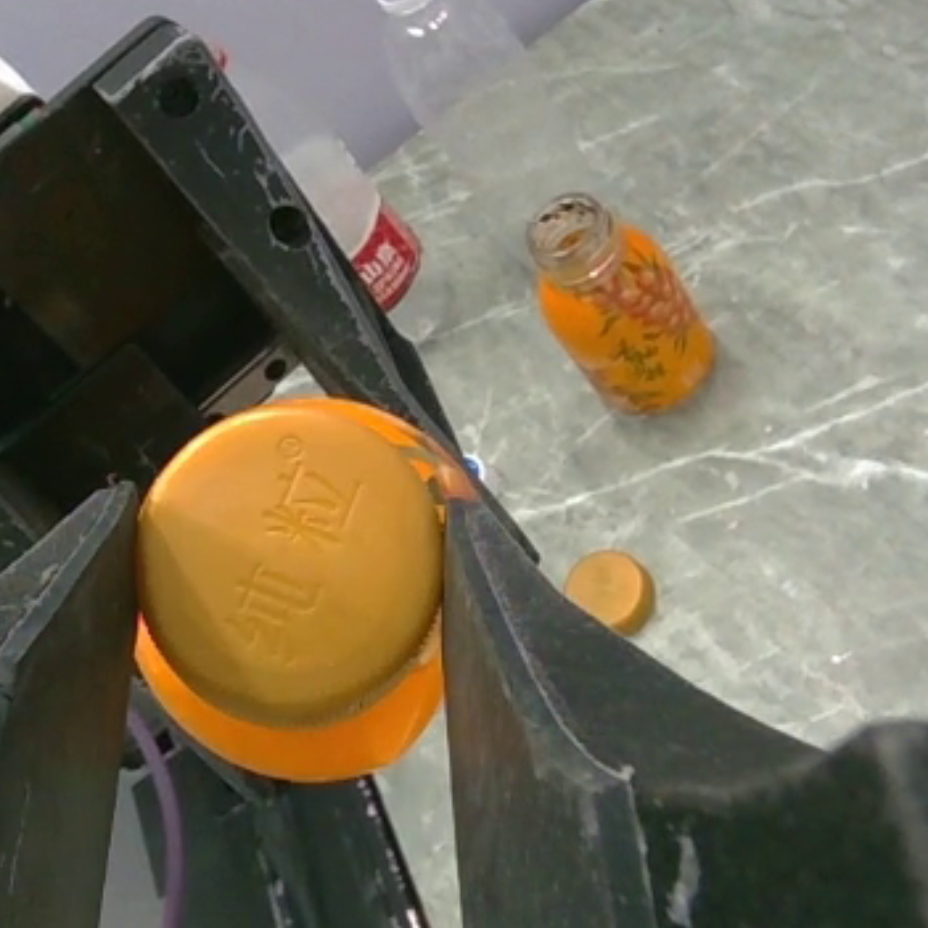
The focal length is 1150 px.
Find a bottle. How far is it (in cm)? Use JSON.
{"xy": [622, 318], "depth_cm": 51.2}
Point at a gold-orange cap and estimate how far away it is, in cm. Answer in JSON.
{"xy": [286, 530], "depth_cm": 13.6}
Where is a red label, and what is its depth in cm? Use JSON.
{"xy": [395, 249], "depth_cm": 63.0}
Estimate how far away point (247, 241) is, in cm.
22.5
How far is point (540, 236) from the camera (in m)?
0.512
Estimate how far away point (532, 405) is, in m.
0.612
